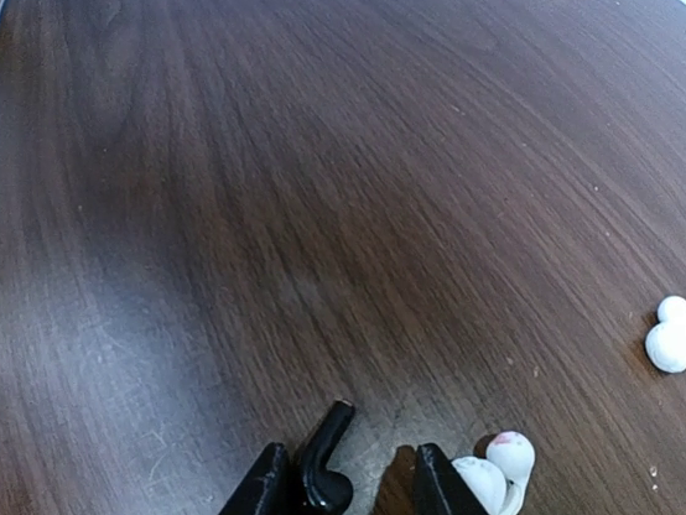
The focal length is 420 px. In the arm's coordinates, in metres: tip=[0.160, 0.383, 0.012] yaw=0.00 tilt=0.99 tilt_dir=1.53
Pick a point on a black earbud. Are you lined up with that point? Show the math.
Black earbud: at (322, 492)
Where the gripper would land, going straight down: (352, 467)
Gap right in the picture ≈ -0.007 m
Gap up in the picture ≈ -0.007 m
Picture right, in the arm's axes = (cos(yaw), sin(yaw)) = (cos(0.00), sin(0.00)) = (1.000, 0.000)
Picture up, in the arm's axes = (-sin(yaw), cos(yaw)) = (0.000, 1.000)
Move = gap right · picture right + gap up · picture up = -0.007 · (1.000, 0.000) + (-0.007) · (0.000, 1.000) = (-0.007, -0.007) m
Goal = tip + move = (0.160, 0.383) + (-0.007, -0.007) = (0.153, 0.376) m
Length of the move = √((-0.007)² + (-0.007)²) = 0.010 m
Lined up (within 0.02 m)? 0.010 < 0.02, so yes
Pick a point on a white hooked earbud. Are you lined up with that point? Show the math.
White hooked earbud: at (498, 479)
Where the gripper would land, going straight down: (352, 467)
Gap right in the picture ≈ 0.036 m
Gap up in the picture ≈ -0.007 m
Picture right, in the arm's axes = (cos(yaw), sin(yaw)) = (cos(0.00), sin(0.00)) = (1.000, 0.000)
Picture up, in the arm's axes = (-sin(yaw), cos(yaw)) = (0.000, 1.000)
Move = gap right · picture right + gap up · picture up = 0.036 · (1.000, 0.000) + (-0.007) · (0.000, 1.000) = (0.036, -0.007) m
Goal = tip + move = (0.160, 0.383) + (0.036, -0.007) = (0.196, 0.376) m
Length of the move = √(0.036² + (-0.007)²) = 0.037 m
Lined up (within 0.02 m)? 0.037 ≥ 0.02, so no
